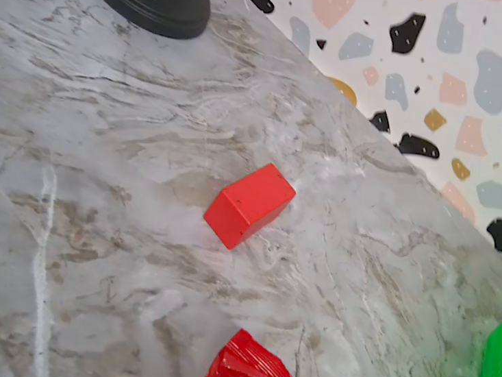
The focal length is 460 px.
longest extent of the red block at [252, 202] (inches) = 2.3
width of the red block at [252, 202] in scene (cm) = 3.1
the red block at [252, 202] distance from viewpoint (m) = 0.289
